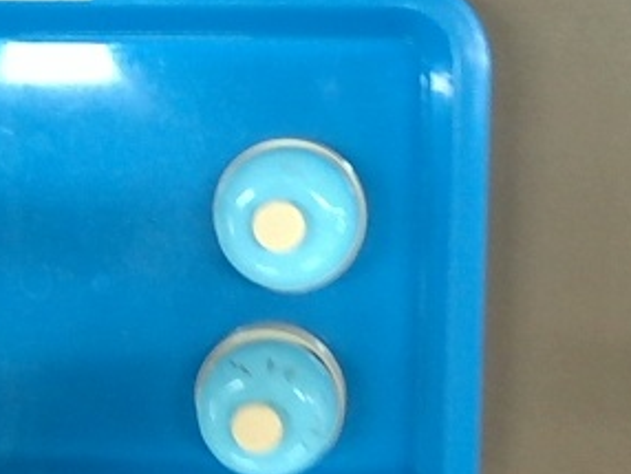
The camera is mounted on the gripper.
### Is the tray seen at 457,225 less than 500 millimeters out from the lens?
Yes

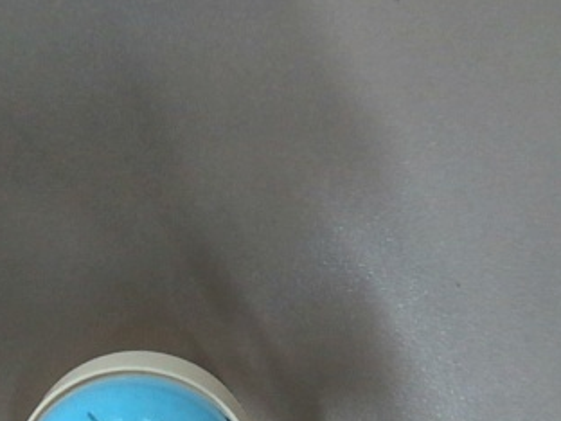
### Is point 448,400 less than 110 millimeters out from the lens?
No

